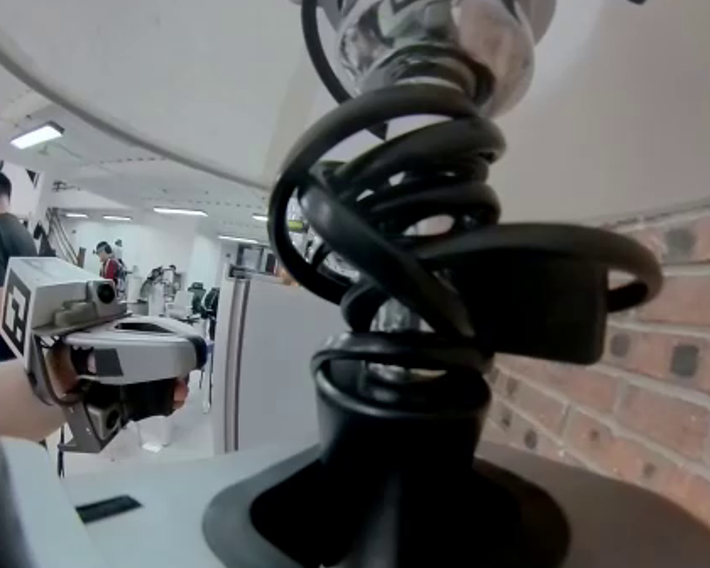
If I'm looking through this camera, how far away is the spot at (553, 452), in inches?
Maybe 10 inches.
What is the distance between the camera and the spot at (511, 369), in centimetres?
Roughly 41 centimetres from the viewpoint.
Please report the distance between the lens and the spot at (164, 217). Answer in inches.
It's about 195 inches away.
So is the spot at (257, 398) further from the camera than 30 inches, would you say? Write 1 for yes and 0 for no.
0
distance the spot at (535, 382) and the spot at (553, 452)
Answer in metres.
That's roughly 0.12 metres.
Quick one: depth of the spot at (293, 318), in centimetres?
Roughly 55 centimetres.
